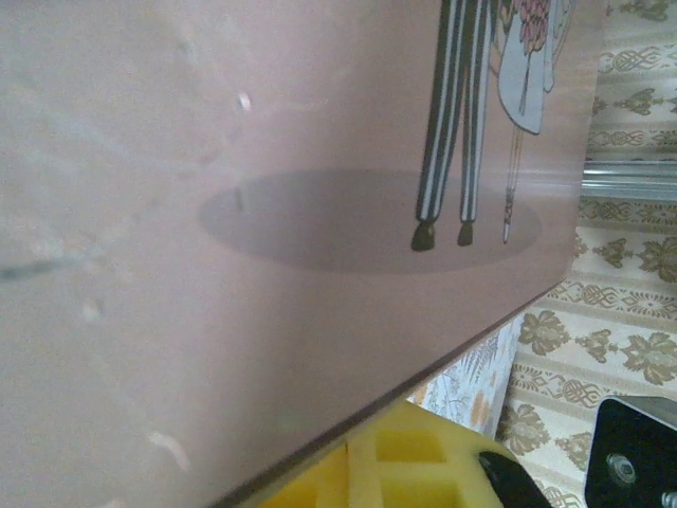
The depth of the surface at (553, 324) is 605 mm.
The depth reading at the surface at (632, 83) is 488 mm.
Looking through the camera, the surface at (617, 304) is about 575 mm away.
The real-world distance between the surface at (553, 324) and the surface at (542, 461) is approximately 190 mm.
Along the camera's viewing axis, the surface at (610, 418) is 130 mm out.
